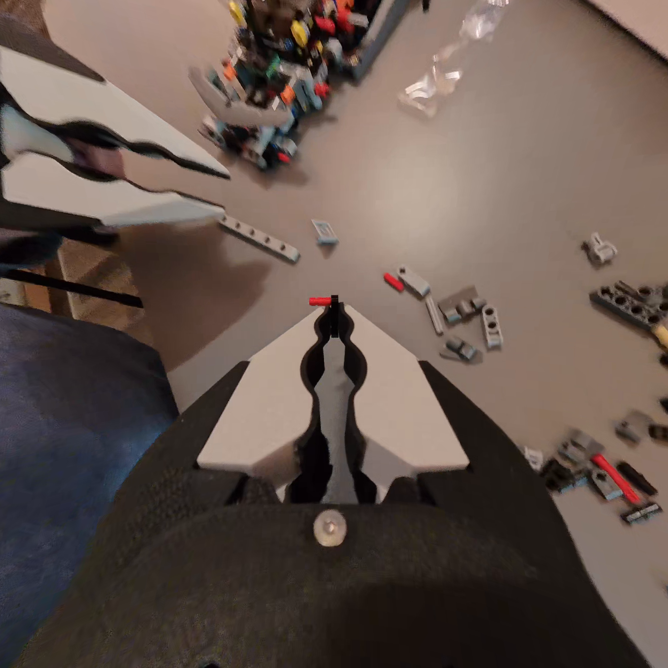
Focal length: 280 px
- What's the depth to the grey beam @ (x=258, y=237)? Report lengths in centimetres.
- 22.1 centimetres
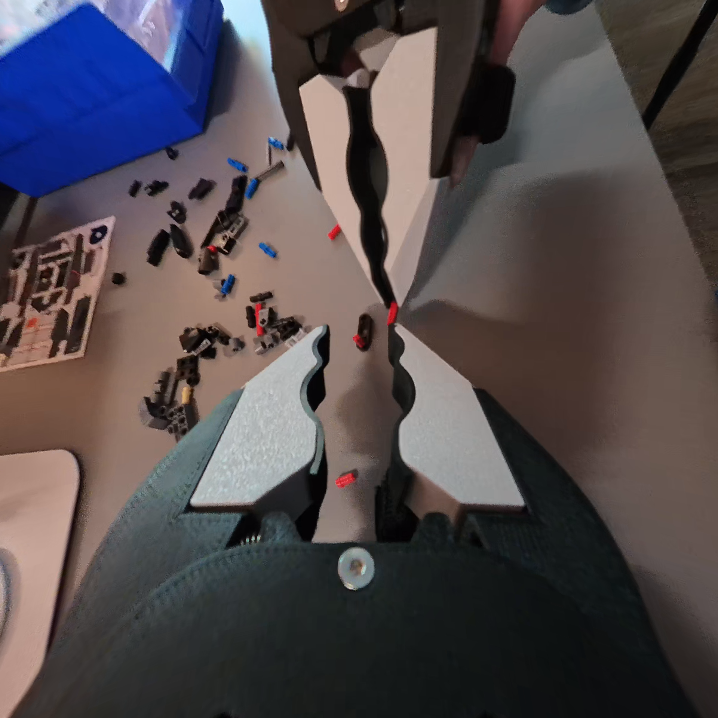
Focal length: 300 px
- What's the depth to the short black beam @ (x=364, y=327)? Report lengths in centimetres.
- 18.3 centimetres
